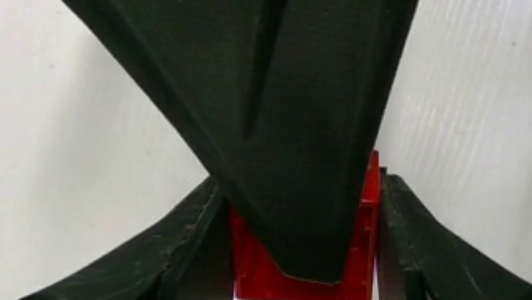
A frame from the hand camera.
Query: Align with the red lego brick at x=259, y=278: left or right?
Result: left
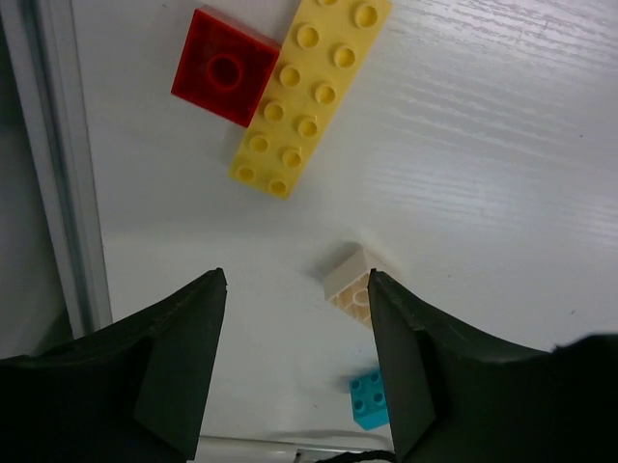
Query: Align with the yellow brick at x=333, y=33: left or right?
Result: right
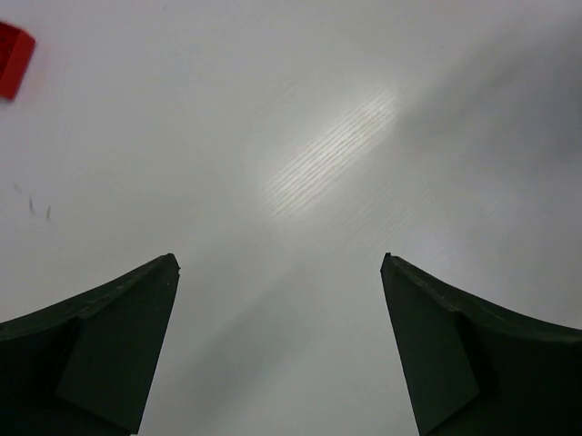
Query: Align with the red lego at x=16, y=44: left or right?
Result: left
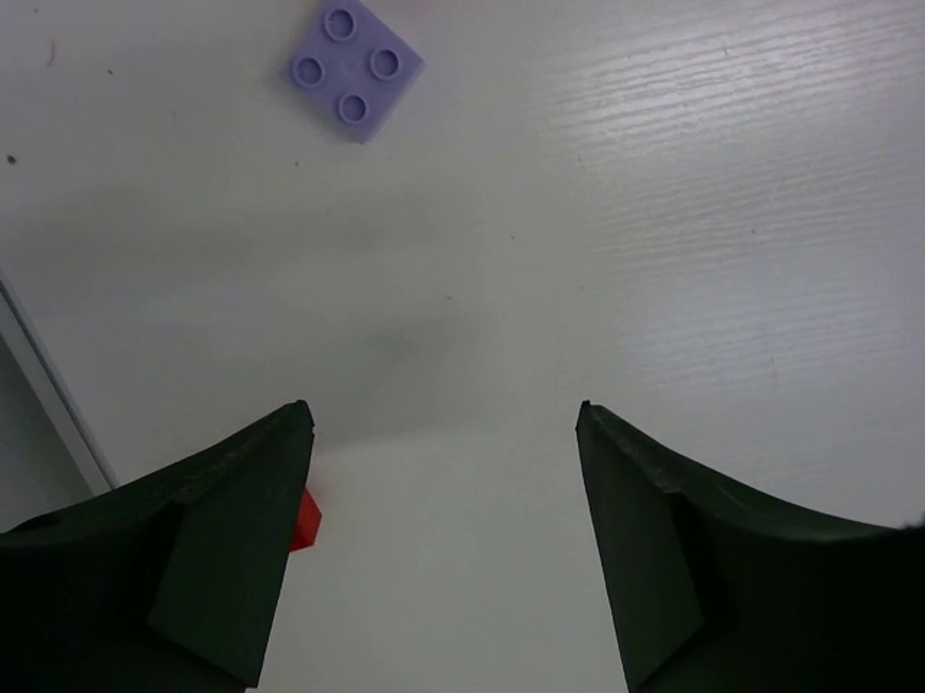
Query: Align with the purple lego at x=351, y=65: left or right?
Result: left
